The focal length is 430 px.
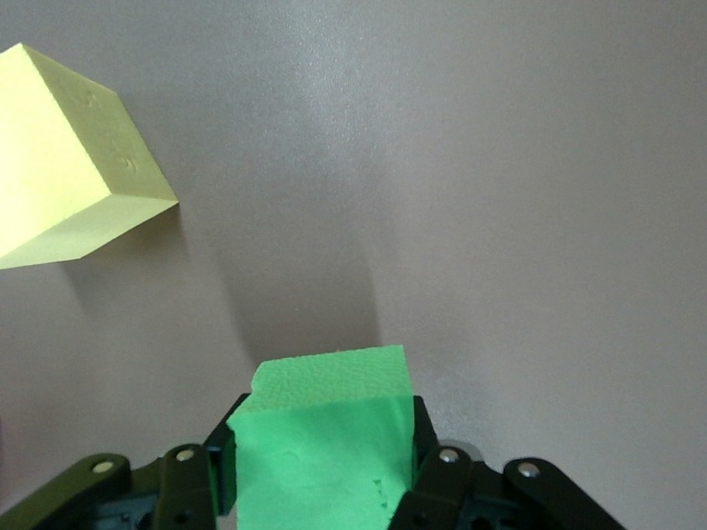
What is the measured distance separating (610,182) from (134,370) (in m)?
0.268

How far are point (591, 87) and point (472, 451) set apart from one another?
20.0cm

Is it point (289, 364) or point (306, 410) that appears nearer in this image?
point (306, 410)

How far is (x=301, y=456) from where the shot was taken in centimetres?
12.2

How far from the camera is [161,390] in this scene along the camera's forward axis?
227 mm

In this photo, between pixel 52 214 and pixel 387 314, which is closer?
pixel 52 214

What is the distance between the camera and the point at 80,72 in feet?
0.682

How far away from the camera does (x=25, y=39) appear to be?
0.206m

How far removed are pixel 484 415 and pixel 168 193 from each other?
201 mm

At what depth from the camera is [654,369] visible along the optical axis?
0.232m

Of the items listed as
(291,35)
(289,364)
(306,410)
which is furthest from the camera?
(291,35)

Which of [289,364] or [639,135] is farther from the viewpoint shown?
[639,135]

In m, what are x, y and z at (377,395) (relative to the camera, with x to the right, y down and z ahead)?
(0.006, 0.036, 0.123)

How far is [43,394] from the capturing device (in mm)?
226

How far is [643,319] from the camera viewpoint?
228 mm

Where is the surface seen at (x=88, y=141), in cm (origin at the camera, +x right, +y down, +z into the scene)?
(-10.0, -4.8, 15.8)

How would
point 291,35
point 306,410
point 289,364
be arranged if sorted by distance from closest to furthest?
point 306,410
point 289,364
point 291,35

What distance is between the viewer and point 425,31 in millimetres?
209

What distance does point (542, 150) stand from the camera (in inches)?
8.55

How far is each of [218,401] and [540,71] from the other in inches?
9.38

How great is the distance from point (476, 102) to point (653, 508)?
0.246 m

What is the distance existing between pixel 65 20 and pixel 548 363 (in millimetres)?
299

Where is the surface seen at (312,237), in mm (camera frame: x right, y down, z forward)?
(-23, -16, 220)
